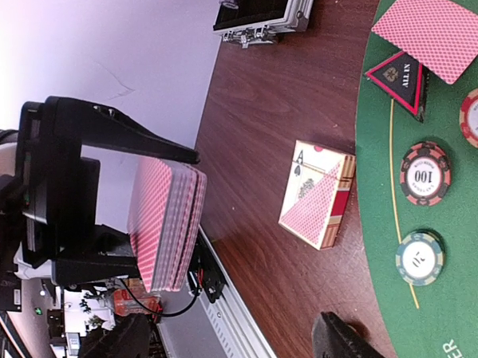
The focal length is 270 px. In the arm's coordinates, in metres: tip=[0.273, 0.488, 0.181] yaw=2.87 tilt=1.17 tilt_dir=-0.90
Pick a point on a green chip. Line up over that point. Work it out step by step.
Green chip: pixel (420, 255)
Going straight down, the gripper lands at: (412, 270)
Gap right in the picture ≈ 0.006 m
Gap up in the picture ≈ 0.011 m
Picture right, in the arm's axes = (cos(yaw), sin(yaw)) = (cos(2.87), sin(2.87)) = (-0.963, 0.268)
Picture up, in the arm's axes = (-sin(yaw), cos(yaw)) = (-0.268, -0.963)
Move = gap right × picture right + gap up × picture up = 0.006 × (-0.963, 0.268) + 0.011 × (-0.268, -0.963) = (-0.009, -0.009) m
Goal = tip + move = (0.273, 0.488) + (-0.009, -0.009) = (0.264, 0.479) m
Length of the move = √((-0.009)² + (-0.009)²) = 0.013 m
Already lined up (within 0.02 m)? 0.013 < 0.02, so yes
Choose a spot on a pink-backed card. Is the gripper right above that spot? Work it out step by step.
Pink-backed card: pixel (428, 27)
Going straight down, the gripper lands at: (412, 270)
Gap right in the picture ≈ 0.053 m
Gap up in the picture ≈ 0.175 m
Picture right, in the arm's axes = (cos(yaw), sin(yaw)) = (cos(2.87), sin(2.87)) = (-0.963, 0.268)
Picture up, in the arm's axes = (-sin(yaw), cos(yaw)) = (-0.268, -0.963)
Move = gap right × picture right + gap up × picture up = 0.053 × (-0.963, 0.268) + 0.175 × (-0.268, -0.963) = (-0.098, -0.154) m
Goal = tip + move = (0.273, 0.488) + (-0.098, -0.154) = (0.175, 0.334) m
Length of the move = √((-0.098)² + (-0.154)²) = 0.183 m
Lined up (within 0.02 m)? 0.183 ≥ 0.02, so no
